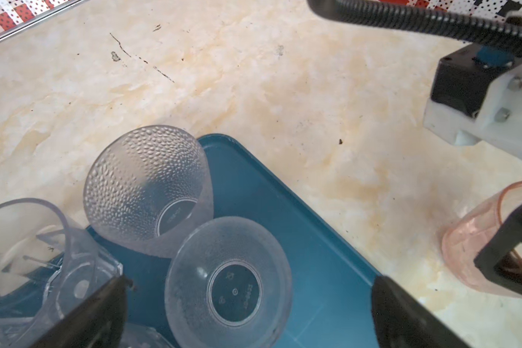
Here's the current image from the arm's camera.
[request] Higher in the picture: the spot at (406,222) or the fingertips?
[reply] the spot at (406,222)
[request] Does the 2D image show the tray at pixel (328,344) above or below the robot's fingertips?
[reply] below
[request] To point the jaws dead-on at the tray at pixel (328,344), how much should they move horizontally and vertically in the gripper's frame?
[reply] 0.064 m right, then 0.135 m down
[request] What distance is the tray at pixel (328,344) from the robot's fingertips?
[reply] 0.159 m
